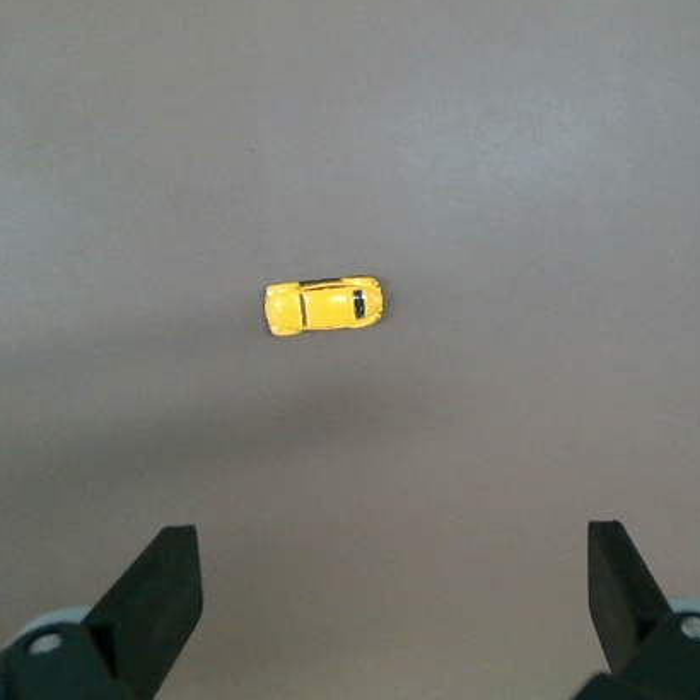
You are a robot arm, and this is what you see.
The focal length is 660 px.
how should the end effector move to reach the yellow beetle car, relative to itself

2.6 inches left / 0.1 inches up / 16.2 inches forward

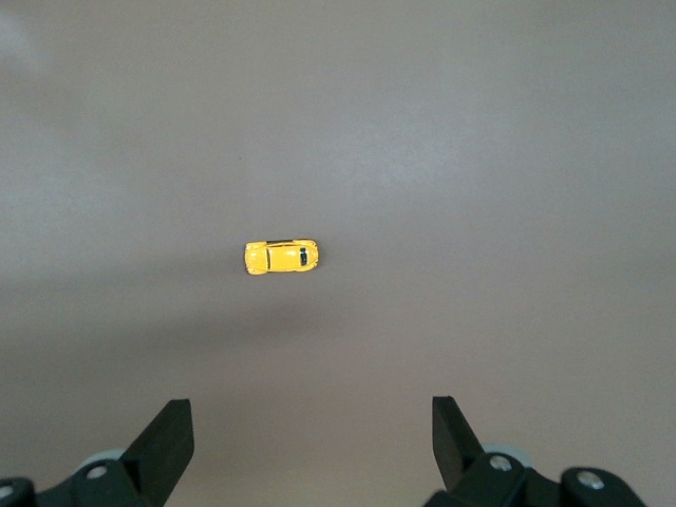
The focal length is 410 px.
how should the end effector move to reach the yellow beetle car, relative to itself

2.4 inches left / 0.5 inches up / 16.0 inches forward

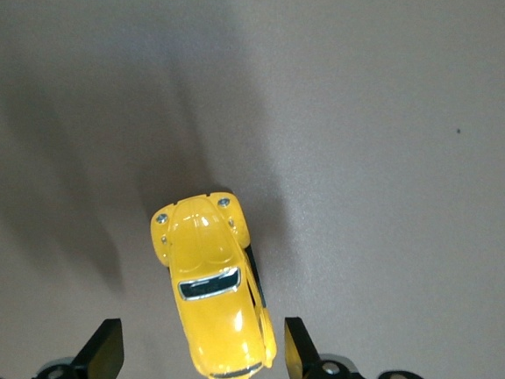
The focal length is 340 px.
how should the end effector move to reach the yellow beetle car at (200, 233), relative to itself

0.0 inches left / 2.0 inches up / 0.6 inches back

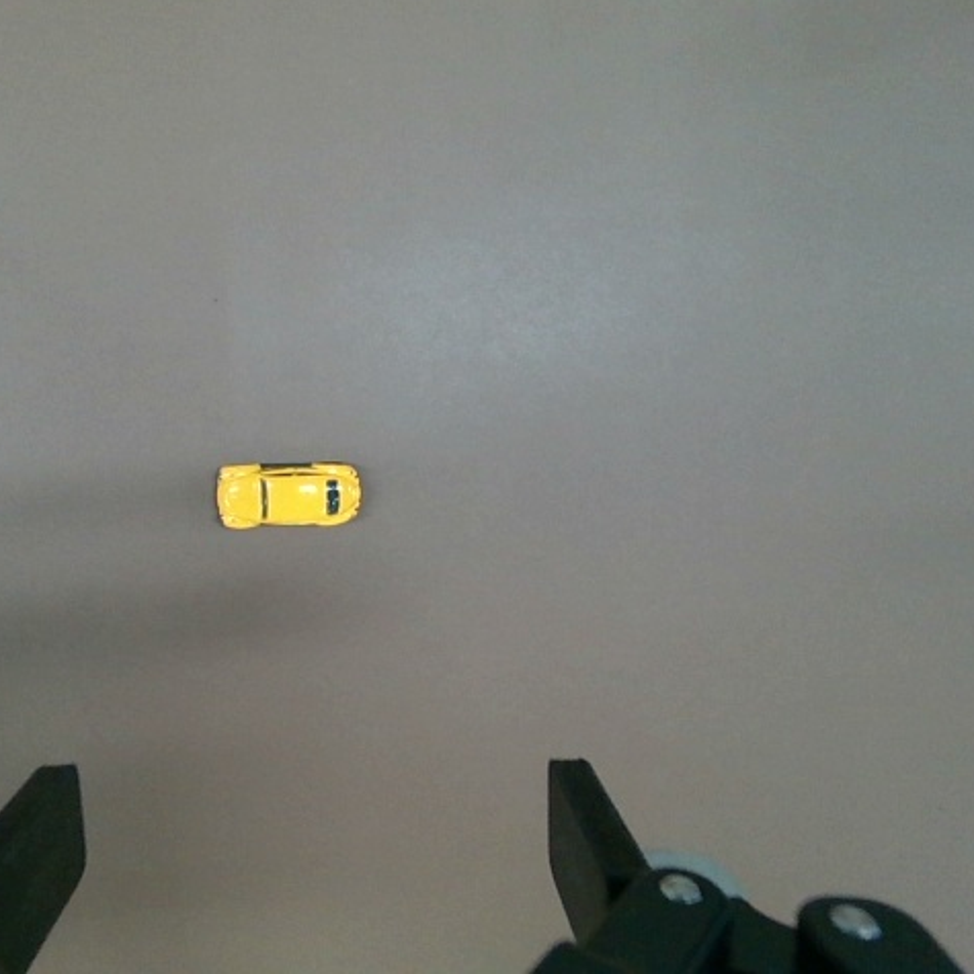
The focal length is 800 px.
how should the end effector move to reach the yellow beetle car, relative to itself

0.9 inches left / 0.3 inches up / 15.8 inches forward

